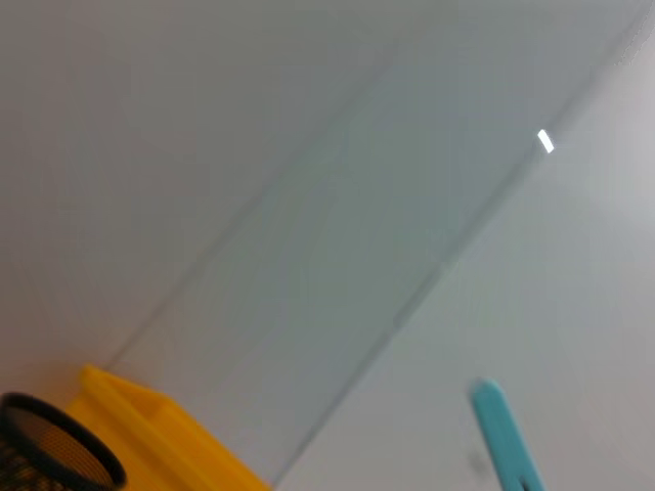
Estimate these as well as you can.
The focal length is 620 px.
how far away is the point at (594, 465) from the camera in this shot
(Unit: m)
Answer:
I'd say 0.737 m.
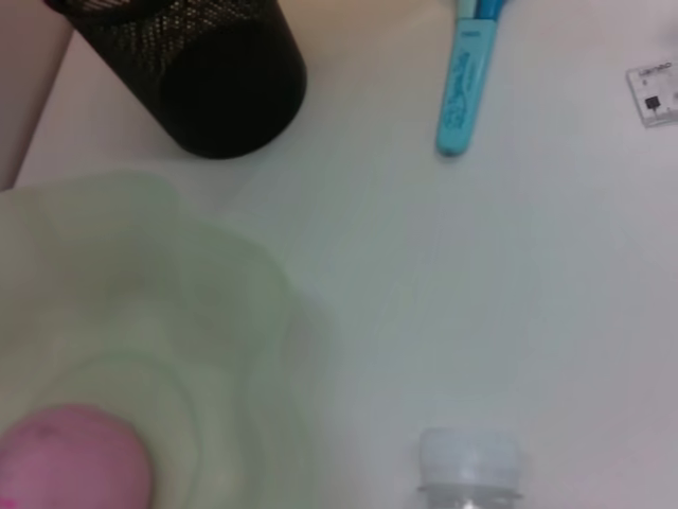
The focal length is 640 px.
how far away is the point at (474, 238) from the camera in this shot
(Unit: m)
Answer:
I'd say 0.273 m.
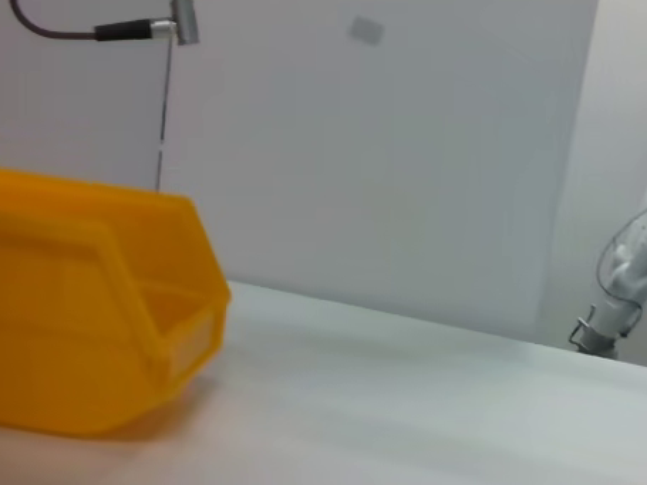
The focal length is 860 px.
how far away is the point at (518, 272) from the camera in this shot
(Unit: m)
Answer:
I'd say 0.818 m.
